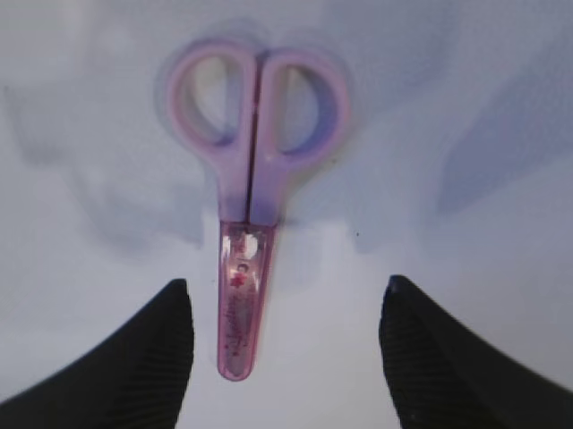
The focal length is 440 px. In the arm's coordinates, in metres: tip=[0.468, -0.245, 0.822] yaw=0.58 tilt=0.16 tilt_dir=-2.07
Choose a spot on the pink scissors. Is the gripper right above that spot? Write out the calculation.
Pink scissors: at (250, 191)
Going straight down, the gripper lands at: (295, 228)
Offset right in the picture ≈ -0.015 m
Offset up in the picture ≈ 0.015 m
Picture right, in the arm's axes = (cos(yaw), sin(yaw)) = (cos(0.58), sin(0.58)) = (0.836, 0.548)
Picture up, in the arm's axes = (-sin(yaw), cos(yaw)) = (-0.548, 0.836)
Move = offset right × picture right + offset up × picture up = -0.015 × (0.836, 0.548) + 0.015 × (-0.548, 0.836) = (-0.021, 0.004) m
Goal = tip + move = (0.468, -0.245) + (-0.021, 0.004) = (0.447, -0.241) m
Length of the move = √((-0.021)² + 0.004²) = 0.021 m
Lined up (within 0.02 m)? 0.021 ≥ 0.02, so no
